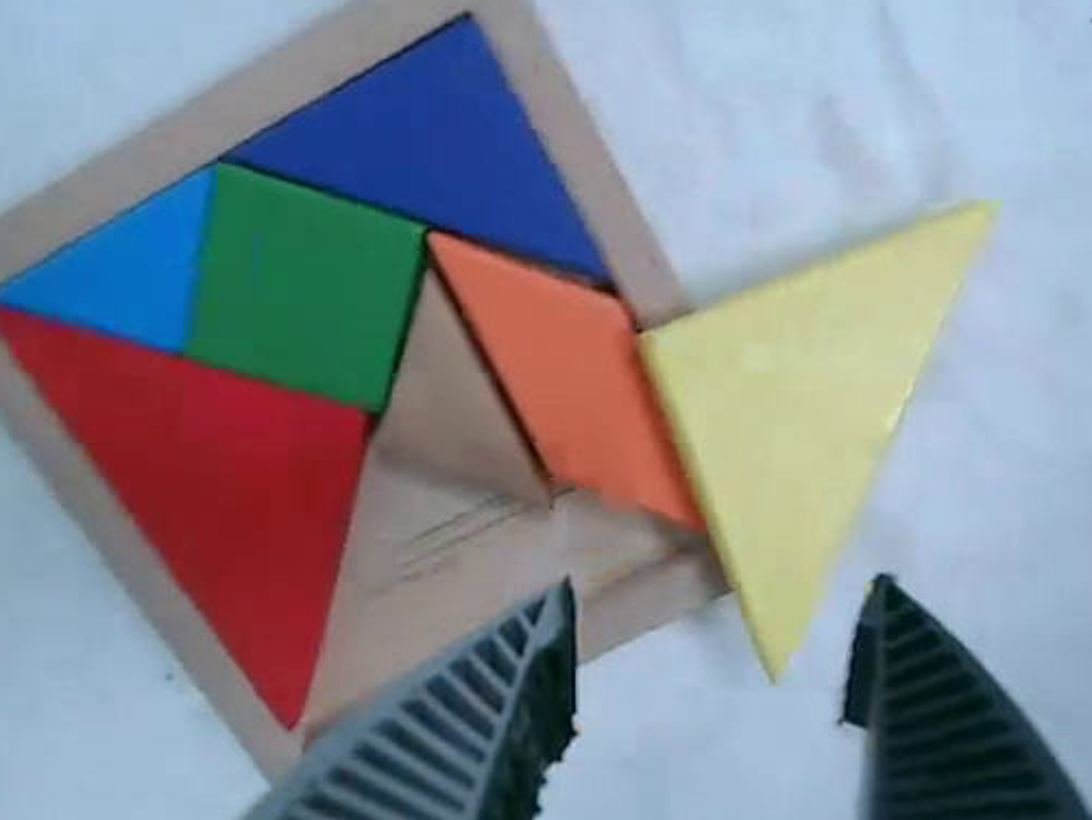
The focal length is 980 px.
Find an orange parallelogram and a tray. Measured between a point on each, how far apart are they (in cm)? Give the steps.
Orange parallelogram: pixel (574, 378), depth ≈ 17.2 cm
Tray: pixel (312, 73), depth ≈ 16.8 cm
Gap in the image plane ≈ 6.8 cm
Depth gap = 17.2 - 16.8 = 0.4 cm
Straight-line distance = √(gap in the image plane² + depth gap²) = √(6.8² + 0.4²) = 6.8 cm
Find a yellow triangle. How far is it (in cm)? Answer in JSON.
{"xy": [811, 421], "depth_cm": 17.4}
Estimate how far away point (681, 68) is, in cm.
16.8
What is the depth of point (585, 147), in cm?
17.0
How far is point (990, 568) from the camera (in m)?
0.192
